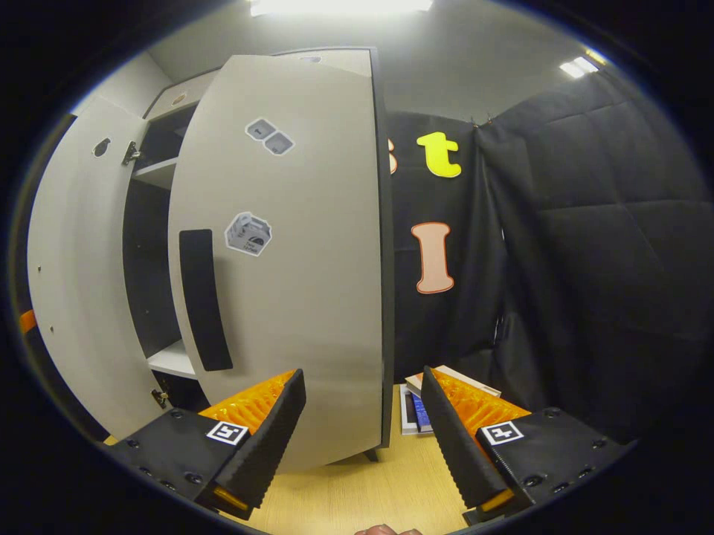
Can you estimate how far the spot at 468,295 is from the spot at 194,215? I need it in centimetres. No need to be exact.
Answer: 93 cm.
Where along the depth axis is the spot at 335,336, counting from the camera? I need it in centimetres. No need to be exact.
Answer: 27 cm.
Camera-to-spot at 194,215 range? I need it in centimetres. No need to be exact.
Answer: 20 cm.
Tell me if the spot at 389,328 is farther away than the spot at 485,166.
Answer: No.
Along the viewing direction, how far away is the spot at 199,162? I need it in centimetres. No need to be exact.
Answer: 20 cm.
